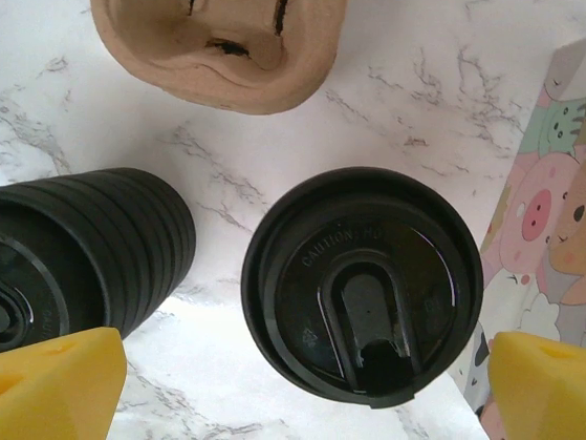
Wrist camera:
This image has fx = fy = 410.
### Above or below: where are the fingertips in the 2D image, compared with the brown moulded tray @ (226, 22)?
Below

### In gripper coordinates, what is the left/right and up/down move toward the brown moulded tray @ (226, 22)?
Left 4.2 cm, up 6.3 cm

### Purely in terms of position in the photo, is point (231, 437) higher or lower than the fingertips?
Lower

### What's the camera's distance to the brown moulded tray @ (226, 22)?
20.8 cm

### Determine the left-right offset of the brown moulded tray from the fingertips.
Left 4.2 cm

